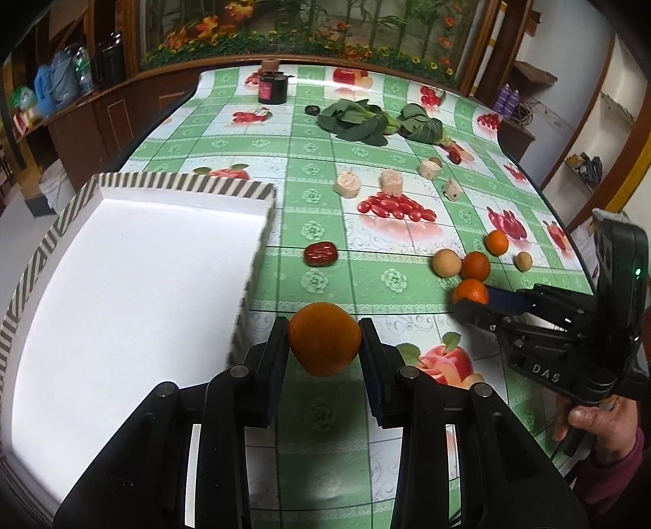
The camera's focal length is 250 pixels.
Hey, could you tell me where the dark red date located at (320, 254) sits relative to the gripper camera? Give me x, y, z in inches, with the axes defined as x right, y up, z backward.
Answer:
(-0.1, 0.4, -7.6)
